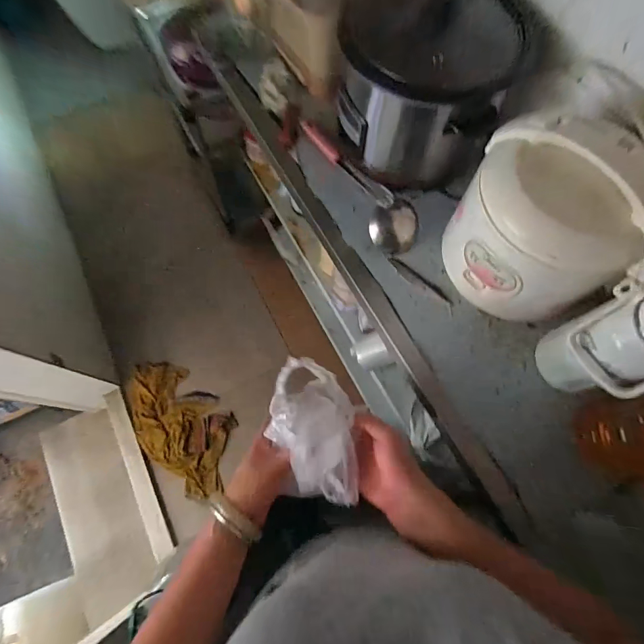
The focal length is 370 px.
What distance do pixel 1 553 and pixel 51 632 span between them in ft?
1.722

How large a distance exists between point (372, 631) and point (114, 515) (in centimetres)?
146.1

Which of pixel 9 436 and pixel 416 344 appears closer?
pixel 416 344

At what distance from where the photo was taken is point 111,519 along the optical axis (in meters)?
1.326

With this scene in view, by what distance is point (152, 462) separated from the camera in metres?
1.248

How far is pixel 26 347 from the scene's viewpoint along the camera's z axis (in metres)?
1.131

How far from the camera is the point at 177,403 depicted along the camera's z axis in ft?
4.338

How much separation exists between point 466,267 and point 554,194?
0.452 feet

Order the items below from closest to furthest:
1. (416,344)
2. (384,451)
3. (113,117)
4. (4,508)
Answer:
(384,451)
(416,344)
(4,508)
(113,117)

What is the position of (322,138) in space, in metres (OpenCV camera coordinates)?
(0.002, -0.355, 0.708)

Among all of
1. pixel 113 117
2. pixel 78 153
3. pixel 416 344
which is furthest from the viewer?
pixel 78 153

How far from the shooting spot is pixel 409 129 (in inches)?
23.67

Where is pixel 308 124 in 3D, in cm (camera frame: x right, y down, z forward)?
(-2.6, -38.3, 71.0)

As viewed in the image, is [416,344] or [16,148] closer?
[416,344]

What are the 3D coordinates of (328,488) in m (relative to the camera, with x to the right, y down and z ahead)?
(0.008, 0.181, 0.399)

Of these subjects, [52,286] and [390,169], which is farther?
[52,286]

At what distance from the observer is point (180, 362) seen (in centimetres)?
135.3

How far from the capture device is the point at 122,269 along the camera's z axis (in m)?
1.419

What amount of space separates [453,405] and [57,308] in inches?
53.74

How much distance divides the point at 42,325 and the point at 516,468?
1.412 meters

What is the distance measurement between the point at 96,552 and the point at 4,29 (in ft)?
8.375

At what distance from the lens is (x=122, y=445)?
126.0 cm

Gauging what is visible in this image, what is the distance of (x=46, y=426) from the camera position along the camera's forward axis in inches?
57.95
